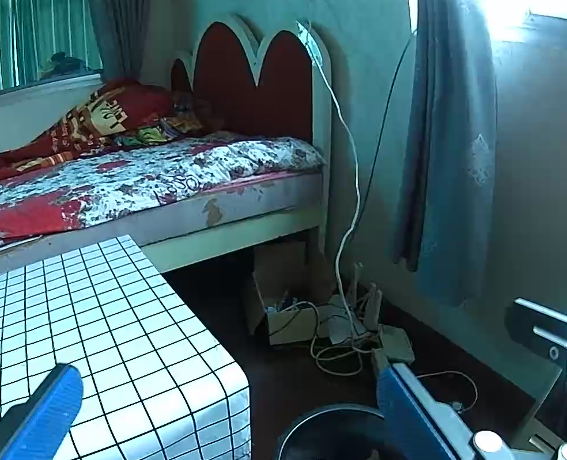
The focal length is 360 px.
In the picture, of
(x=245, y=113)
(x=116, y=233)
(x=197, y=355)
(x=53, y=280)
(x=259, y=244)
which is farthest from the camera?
(x=245, y=113)

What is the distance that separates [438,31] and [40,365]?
0.947 metres

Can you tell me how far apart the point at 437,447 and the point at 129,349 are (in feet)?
1.408

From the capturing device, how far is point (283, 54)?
1.200 metres

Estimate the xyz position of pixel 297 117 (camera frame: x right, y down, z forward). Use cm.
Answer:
(5.8, -40.9, 123.6)

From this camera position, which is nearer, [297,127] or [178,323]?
[178,323]

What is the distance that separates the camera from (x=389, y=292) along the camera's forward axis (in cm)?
113.6

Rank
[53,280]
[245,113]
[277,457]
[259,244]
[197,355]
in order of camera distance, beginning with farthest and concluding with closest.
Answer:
[245,113], [259,244], [53,280], [277,457], [197,355]

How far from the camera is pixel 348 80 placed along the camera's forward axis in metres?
1.072

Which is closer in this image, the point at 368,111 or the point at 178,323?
the point at 178,323

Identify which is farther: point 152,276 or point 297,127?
point 297,127

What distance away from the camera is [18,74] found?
1736 mm

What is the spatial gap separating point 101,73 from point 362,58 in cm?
173.2

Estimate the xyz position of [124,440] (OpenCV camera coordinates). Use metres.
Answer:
(-0.161, 0.221, 0.293)

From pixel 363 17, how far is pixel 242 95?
2.267ft

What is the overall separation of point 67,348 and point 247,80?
1.307 m

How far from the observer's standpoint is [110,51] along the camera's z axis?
1787 millimetres

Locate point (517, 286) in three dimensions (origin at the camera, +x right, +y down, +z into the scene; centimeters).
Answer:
(61.3, 12.5, 75.7)

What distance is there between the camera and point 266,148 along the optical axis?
1082mm

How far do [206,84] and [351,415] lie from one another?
5.453 ft

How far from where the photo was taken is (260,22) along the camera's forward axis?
4.345 ft

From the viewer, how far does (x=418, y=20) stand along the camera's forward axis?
66.3 centimetres

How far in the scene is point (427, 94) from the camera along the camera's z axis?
0.716 m
